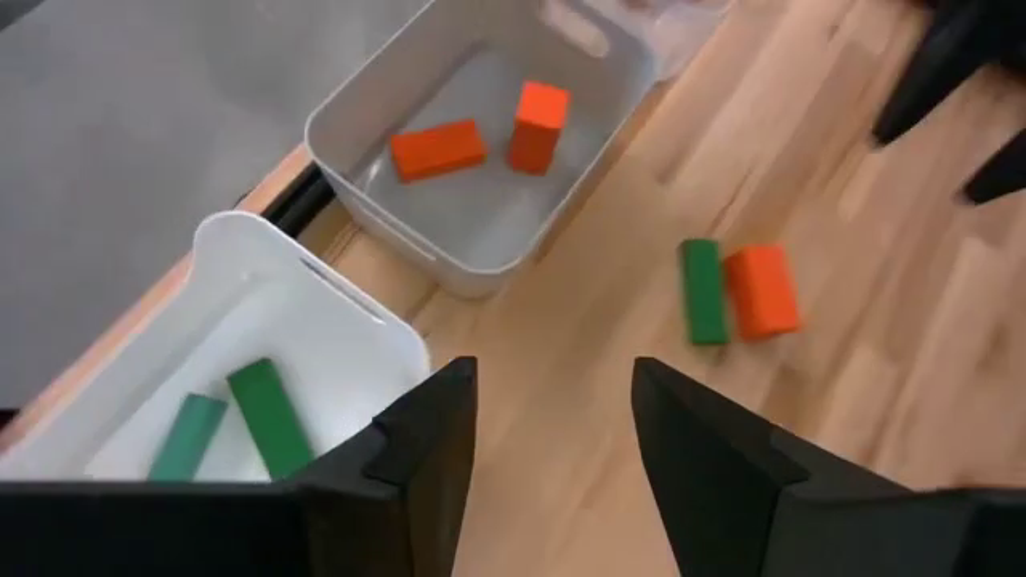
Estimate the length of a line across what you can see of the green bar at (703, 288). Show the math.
Physical size ~ 7.3 cm
Endpoints: (698, 240), (710, 343)
Size in pixels = sqrt((710 - 698)**2 + (343 - 240)**2) = 104 px
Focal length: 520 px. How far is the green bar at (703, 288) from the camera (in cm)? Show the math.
Distance from the camera = focal length * physical size / size in pixels = 520 * 7.3 / 104 = 36.5 cm
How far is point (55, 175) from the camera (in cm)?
113.0
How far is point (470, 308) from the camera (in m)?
0.339
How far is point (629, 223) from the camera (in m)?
0.374
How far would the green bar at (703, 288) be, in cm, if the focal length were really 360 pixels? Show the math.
Distance from the camera = focal length * physical size / size in pixels = 360 * 7.3 / 104 = 25.3 cm
